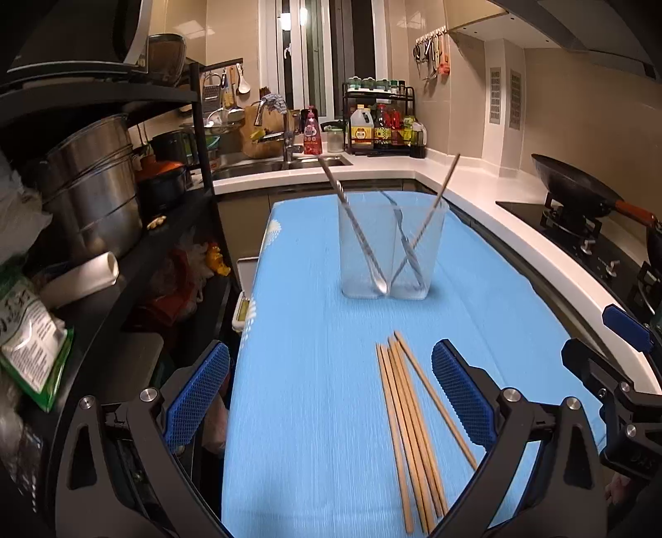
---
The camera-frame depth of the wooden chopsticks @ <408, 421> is 22.2 centimetres.
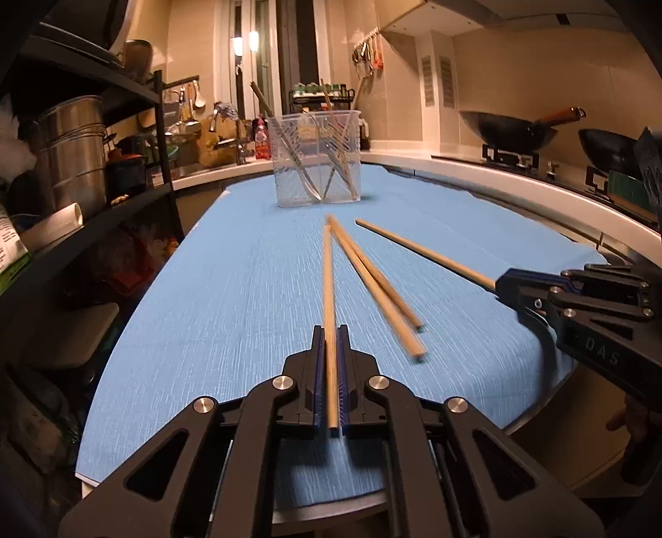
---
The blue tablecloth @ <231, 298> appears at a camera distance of 17.5 centimetres.
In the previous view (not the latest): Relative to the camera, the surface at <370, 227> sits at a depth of 33.9 centimetres.
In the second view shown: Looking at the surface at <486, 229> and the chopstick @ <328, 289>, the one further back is the surface at <486, 229>.
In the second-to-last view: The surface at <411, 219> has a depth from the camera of 33.0 centimetres.
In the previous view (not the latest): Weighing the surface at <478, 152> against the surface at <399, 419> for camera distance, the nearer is the surface at <399, 419>.
